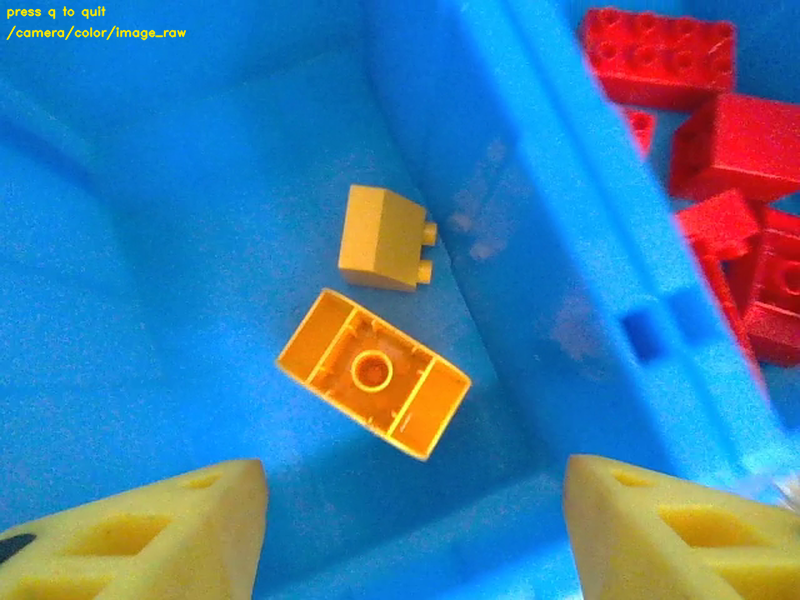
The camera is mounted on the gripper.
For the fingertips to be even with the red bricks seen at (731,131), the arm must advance 12.9 centimetres.
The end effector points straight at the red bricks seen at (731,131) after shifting 12.2 centimetres to the right and 5.0 centimetres up.
